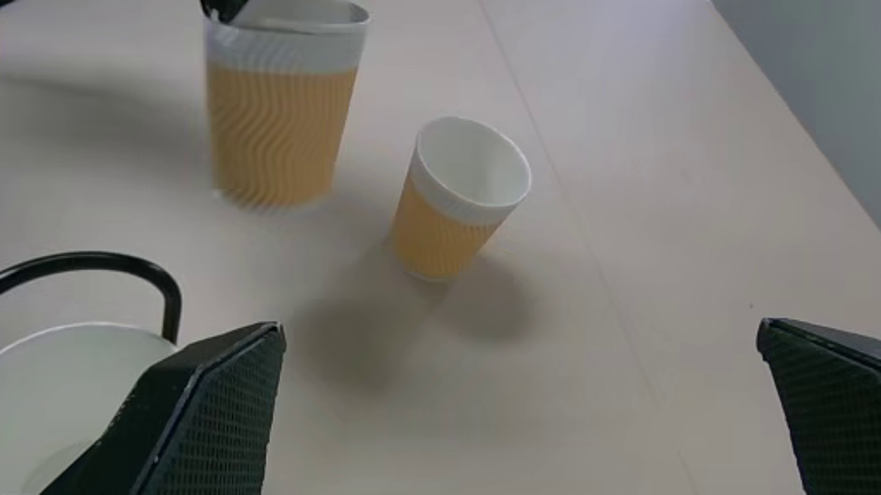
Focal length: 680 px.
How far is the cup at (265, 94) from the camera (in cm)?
28.1
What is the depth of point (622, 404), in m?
0.427
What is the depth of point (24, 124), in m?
0.390
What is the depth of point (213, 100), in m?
0.279
